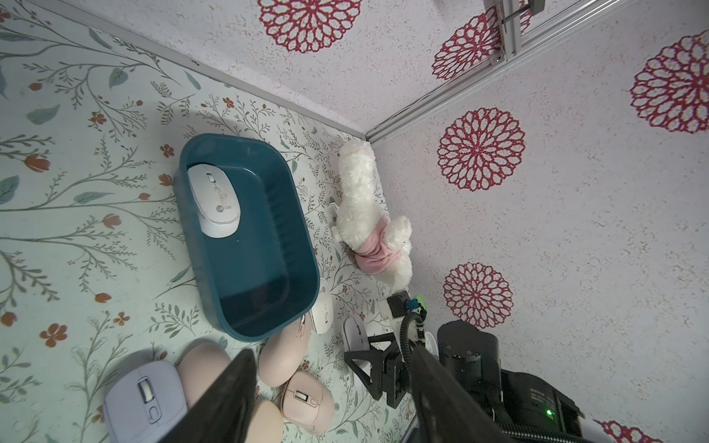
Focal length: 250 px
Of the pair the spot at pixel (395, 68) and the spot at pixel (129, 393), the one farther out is the spot at pixel (395, 68).
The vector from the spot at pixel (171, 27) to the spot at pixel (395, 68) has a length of 44.2cm.
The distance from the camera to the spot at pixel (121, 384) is 22.4cm.
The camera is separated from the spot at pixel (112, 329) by 24.1cm.
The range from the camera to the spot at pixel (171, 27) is 36.0cm.
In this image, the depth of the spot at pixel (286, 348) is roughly 34.3cm.
